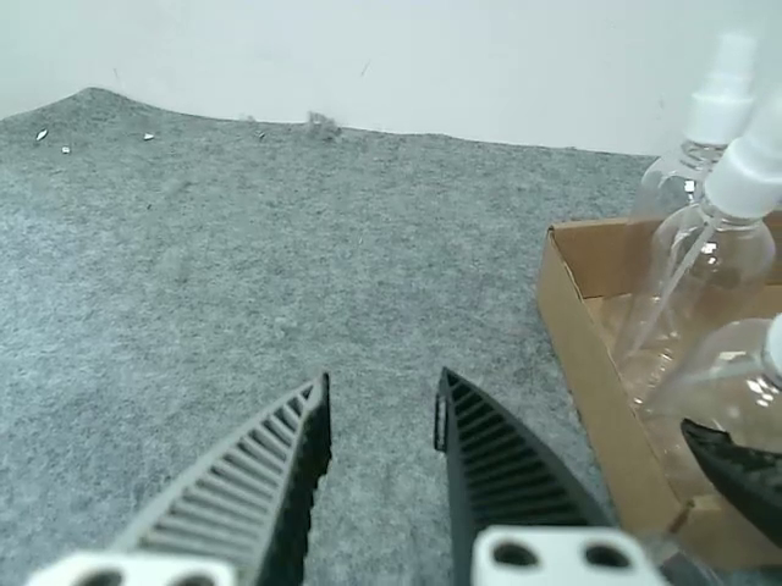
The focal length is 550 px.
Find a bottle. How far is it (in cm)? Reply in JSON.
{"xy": [712, 250], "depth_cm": 19.5}
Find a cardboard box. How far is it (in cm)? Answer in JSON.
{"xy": [726, 540], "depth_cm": 18.4}
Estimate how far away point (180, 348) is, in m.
0.29
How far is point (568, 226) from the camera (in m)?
0.28
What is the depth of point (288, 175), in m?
0.42
